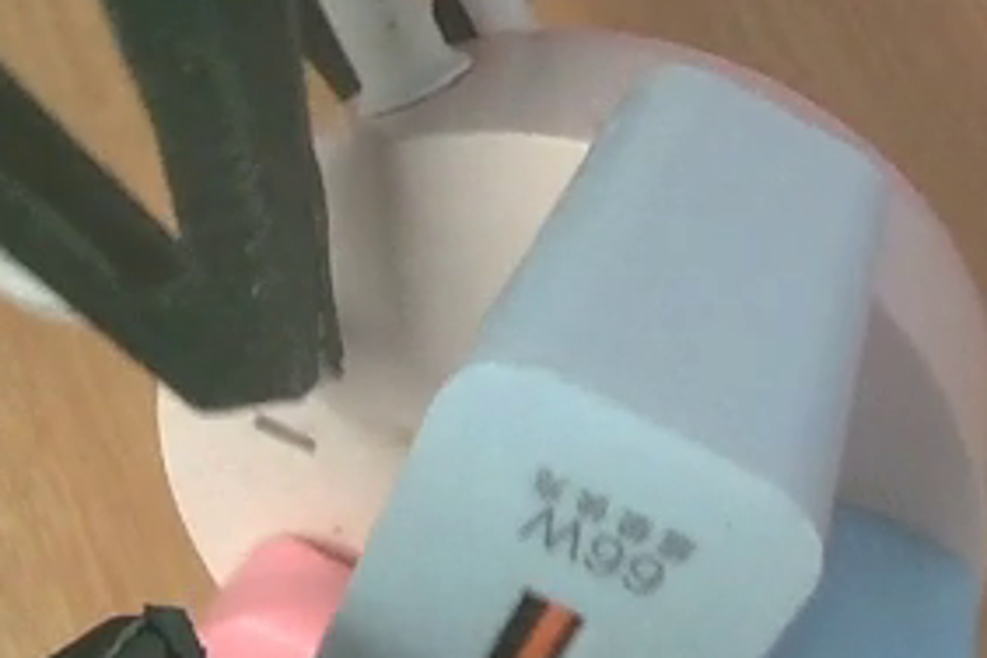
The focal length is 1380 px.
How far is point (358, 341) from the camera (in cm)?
14.7
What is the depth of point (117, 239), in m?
0.128
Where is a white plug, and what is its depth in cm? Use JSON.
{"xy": [596, 551], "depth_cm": 8.6}
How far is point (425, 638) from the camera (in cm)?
9.5
